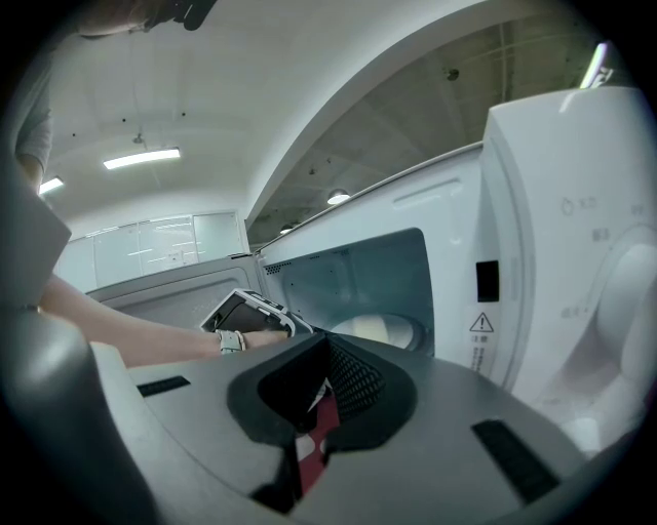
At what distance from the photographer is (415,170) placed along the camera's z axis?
0.249ft

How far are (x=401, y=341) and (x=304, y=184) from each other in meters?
4.810

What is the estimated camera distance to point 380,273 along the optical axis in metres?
0.410

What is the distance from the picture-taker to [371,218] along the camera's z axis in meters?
0.107

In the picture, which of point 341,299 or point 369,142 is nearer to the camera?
point 341,299

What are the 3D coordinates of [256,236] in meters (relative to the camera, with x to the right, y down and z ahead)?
(-2.795, -0.959, 5.572)

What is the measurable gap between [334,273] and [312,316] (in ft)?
0.449

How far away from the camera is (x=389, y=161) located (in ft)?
13.587

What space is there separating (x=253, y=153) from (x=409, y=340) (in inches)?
132.77

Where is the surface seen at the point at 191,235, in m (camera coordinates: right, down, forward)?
(-2.708, -0.512, 2.430)

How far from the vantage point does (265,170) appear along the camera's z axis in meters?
2.013

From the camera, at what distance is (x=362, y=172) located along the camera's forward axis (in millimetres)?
4489

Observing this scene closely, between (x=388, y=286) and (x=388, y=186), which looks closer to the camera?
(x=388, y=186)

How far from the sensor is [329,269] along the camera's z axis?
1.418 ft

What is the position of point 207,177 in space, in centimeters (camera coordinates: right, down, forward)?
(-266.4, -184.1, 263.8)

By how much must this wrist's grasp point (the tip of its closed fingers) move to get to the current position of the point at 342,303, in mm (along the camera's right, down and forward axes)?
(46, 69, 334)

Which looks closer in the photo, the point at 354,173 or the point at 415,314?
the point at 415,314

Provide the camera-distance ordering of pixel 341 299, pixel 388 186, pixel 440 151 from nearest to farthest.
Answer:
pixel 388 186 → pixel 341 299 → pixel 440 151

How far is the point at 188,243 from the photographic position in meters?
2.378

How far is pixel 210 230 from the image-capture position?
2.676 m

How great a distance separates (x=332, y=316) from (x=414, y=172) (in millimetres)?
383

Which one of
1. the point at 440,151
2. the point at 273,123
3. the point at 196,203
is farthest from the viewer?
the point at 440,151

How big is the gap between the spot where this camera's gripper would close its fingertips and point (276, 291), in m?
0.223

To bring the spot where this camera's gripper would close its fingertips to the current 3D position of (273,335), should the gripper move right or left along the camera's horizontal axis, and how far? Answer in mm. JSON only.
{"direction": "left", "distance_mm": 53}

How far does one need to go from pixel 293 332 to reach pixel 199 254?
3.415 meters

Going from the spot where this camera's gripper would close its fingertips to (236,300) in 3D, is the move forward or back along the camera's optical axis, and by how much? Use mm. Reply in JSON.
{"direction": "forward", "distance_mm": 49}

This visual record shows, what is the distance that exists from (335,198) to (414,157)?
10.653 feet
